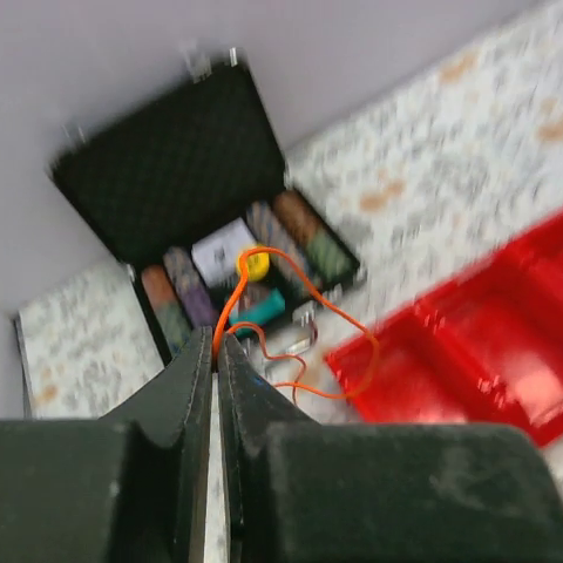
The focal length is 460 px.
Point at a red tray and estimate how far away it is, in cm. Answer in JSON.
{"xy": [501, 345], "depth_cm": 52.2}
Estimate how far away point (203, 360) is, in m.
0.119
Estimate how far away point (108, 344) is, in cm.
71.6
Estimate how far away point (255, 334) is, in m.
0.605
